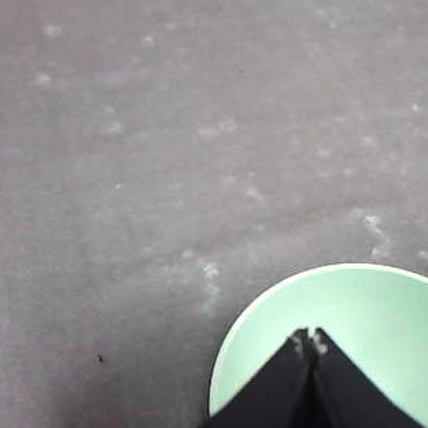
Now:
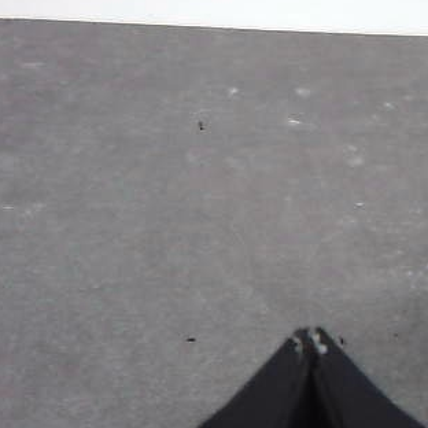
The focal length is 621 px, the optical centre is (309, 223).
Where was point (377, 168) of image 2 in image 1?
[136, 134]
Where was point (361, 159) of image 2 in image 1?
[119, 125]
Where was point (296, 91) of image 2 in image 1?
[45, 30]
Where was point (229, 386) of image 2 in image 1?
out of view
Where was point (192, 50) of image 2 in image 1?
out of view
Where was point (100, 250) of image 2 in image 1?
out of view
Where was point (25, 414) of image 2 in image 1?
out of view
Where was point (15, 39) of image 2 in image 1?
out of view
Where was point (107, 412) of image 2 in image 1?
out of view
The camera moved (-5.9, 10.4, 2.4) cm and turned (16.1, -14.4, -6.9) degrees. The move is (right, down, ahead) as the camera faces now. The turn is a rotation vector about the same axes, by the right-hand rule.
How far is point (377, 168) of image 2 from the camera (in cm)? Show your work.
Match in image 1: (136, 134)
Lens distortion: small
Corrected for the turn = (136, 134) rotated by (-16.1, 14.4, 6.9) degrees = (298, 300)
Shift in y = 300 − 168 = 132 px
Pixels from centre = 300 − 223 = 77 px
Depth = (focal length × move down − pixels from centre × move ahead) ÷ shift = (621 × 10.4 − 77 × 2.4) ÷ 132 = (6458.4 − 184.8) ÷ 132 = 6273.6 ÷ 132 = 47.5 cm
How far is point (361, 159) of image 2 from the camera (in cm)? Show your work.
Match in image 1: (119, 125)
Lens distortion: small
Corrected for the turn = (119, 125) rotated by (-16.1, 14.4, 6.9) degrees = (284, 290)
Shift in y = 290 − 159 = 131 px
Pixels from centre = 290 − 223 = 67 px
Depth = (focal length × move down − pixels from centre × move ahead) ÷ shift = (621 × 10.4 − 67 × 2.4) ÷ 131 = (6458.4 − 160.8) ÷ 131 = 6297.6 ÷ 131 = 48.1 cm
